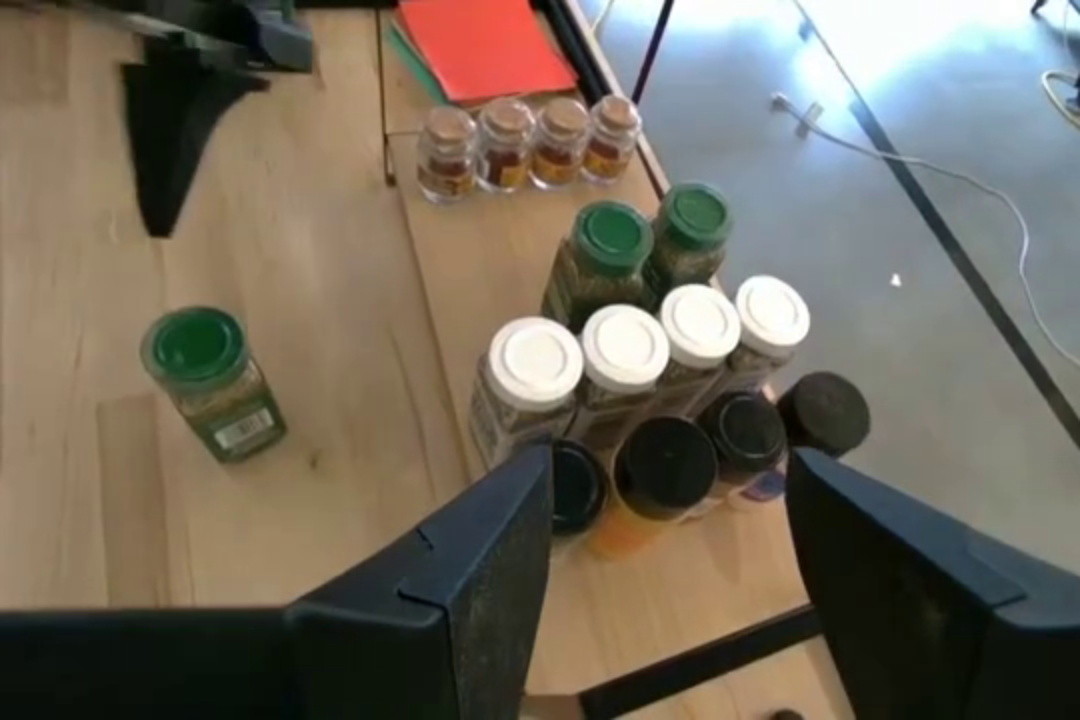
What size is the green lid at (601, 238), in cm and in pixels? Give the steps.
Actual size ≈ 4.3 cm
Edges: (573, 238), (651, 238)
Size in pixels = 651 - 573 = 78 px
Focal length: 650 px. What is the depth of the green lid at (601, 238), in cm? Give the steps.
Distance = focal length * actual size / size in pixels = 650 * 4.3 / 78 = 35.8 cm
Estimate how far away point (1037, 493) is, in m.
1.560
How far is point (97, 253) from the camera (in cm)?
42.8
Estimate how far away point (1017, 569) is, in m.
0.065
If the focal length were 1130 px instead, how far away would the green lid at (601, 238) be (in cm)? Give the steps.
Distance = focal length * actual size / size in pixels = 1130 * 4.3 / 78 = 62.3 cm
